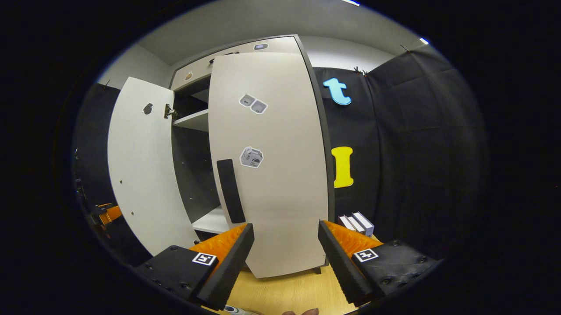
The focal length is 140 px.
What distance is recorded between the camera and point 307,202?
326 millimetres

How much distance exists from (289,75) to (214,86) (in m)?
0.214

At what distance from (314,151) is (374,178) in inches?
35.72

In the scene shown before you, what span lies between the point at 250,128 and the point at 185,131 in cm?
36.1

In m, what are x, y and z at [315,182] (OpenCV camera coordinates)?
(0.081, 0.059, 0.323)

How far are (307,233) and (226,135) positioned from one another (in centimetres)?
35.8

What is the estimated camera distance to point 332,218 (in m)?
0.330

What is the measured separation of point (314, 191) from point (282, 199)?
0.268 ft

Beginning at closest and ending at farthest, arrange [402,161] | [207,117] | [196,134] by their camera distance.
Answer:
[207,117] → [196,134] → [402,161]

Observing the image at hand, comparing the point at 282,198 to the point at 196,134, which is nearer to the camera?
the point at 282,198

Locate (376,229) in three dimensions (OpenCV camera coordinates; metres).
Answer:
(0.815, 0.675, 0.868)

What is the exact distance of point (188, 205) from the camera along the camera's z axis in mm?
432

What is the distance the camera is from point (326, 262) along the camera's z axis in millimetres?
335

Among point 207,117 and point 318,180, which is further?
point 207,117

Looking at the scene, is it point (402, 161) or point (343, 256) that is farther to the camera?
point (402, 161)

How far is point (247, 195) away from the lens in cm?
32.5

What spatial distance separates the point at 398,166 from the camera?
28.30 inches

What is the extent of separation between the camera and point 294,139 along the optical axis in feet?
1.042

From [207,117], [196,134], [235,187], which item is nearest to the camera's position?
[235,187]

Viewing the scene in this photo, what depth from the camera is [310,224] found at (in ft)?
1.081

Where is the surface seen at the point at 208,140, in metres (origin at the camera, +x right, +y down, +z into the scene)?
(-0.383, -0.120, 0.661)

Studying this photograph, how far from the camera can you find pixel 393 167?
77.0 cm

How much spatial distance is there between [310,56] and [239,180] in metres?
1.389
